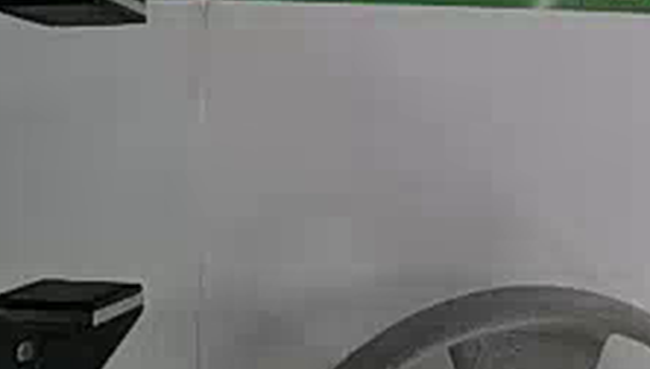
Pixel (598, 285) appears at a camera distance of 0.404 metres.
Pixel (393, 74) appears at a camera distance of 0.409 metres.
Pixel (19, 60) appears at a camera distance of 0.432 metres.
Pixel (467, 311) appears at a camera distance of 0.292 metres.
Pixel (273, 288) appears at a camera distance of 0.423 metres.
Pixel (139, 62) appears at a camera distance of 0.424 metres.
